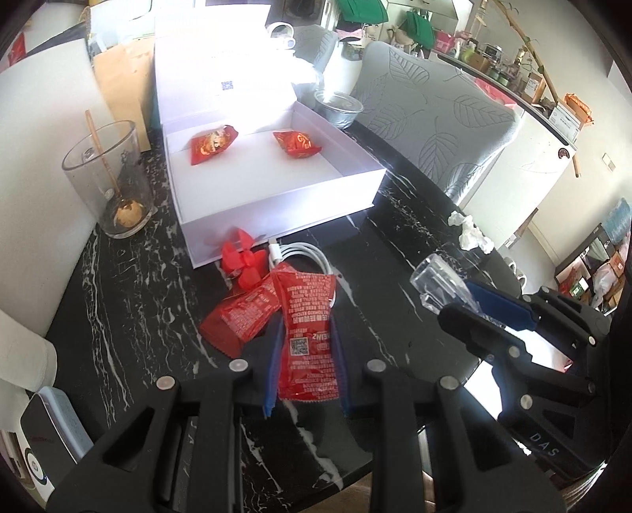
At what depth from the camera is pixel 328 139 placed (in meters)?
0.316

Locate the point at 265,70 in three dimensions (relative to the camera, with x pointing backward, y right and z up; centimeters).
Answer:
(-32.2, -7.3, 31.4)

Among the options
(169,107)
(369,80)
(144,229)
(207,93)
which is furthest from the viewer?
(369,80)

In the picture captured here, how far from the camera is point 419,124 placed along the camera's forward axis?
459 mm

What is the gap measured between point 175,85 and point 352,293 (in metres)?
0.385

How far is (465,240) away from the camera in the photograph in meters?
0.274

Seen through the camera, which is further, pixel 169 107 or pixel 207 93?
pixel 207 93

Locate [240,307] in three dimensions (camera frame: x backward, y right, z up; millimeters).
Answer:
(-176, -51, -41)

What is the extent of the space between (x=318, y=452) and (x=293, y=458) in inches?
0.77

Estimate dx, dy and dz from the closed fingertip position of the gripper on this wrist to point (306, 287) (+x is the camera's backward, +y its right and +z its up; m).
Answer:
(0.003, -0.001, 0.017)

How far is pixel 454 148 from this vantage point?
1.363ft

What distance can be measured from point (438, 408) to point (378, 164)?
25.6cm

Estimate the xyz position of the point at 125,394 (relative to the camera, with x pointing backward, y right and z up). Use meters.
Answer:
(-0.131, -0.149, -0.115)

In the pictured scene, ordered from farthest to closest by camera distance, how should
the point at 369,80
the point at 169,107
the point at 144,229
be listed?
the point at 369,80
the point at 169,107
the point at 144,229

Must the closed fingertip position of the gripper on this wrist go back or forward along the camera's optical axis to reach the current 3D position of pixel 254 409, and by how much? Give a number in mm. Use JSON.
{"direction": "back", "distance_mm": 66}

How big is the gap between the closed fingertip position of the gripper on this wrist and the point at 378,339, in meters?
0.100

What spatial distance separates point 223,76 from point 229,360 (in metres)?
0.395

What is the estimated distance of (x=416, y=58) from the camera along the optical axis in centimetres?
42.6

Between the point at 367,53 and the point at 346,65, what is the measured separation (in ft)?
5.602

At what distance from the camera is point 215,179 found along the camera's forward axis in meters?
0.282

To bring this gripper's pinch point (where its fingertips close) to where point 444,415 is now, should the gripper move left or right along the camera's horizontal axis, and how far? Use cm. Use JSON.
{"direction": "right", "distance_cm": 4.0}

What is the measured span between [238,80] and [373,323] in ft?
1.287

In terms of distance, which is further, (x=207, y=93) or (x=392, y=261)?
(x=207, y=93)

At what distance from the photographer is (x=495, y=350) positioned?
0.270 ft

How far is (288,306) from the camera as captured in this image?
12.2 centimetres

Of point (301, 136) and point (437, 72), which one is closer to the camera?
point (301, 136)

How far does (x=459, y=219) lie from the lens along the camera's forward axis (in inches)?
11.33
